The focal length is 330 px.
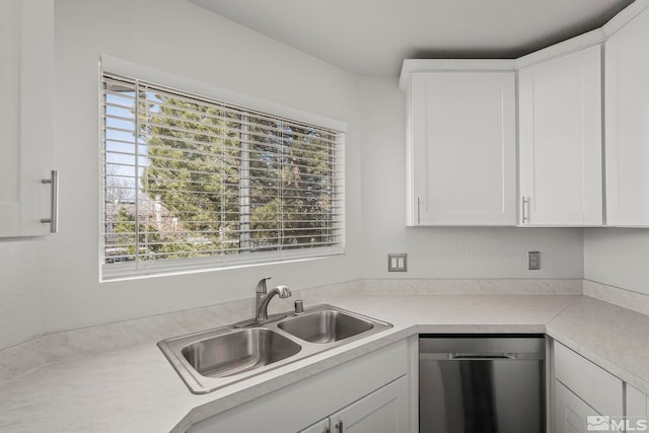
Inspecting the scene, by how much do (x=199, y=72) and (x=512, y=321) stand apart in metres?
1.89

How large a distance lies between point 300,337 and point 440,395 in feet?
2.41

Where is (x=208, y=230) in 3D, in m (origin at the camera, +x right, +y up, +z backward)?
(-0.56, -0.07, -1.59)

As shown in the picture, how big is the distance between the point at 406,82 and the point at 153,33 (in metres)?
1.39

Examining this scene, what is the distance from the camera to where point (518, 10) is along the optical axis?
1.57 meters

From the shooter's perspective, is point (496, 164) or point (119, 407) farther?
point (496, 164)

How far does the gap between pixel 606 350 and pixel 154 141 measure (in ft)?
6.54

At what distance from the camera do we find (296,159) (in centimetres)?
198

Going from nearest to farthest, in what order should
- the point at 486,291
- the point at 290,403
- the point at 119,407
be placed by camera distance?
1. the point at 119,407
2. the point at 290,403
3. the point at 486,291

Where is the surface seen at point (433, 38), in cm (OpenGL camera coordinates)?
(60, 98, -181)

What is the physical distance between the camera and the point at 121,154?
1337 millimetres

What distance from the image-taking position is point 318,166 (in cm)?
209

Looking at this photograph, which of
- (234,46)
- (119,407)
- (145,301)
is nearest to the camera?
(119,407)

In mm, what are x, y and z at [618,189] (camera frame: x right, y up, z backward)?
(1353, 126, -1517)

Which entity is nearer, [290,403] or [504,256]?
[290,403]

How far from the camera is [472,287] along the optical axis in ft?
7.22

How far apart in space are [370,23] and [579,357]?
1.76 m

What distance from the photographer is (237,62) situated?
168 cm

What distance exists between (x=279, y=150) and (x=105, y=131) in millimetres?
851

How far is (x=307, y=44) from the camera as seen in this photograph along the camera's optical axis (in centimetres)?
187

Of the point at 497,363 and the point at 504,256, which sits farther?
the point at 504,256

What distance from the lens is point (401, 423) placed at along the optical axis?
5.00ft

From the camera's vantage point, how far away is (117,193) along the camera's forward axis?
1.33 meters
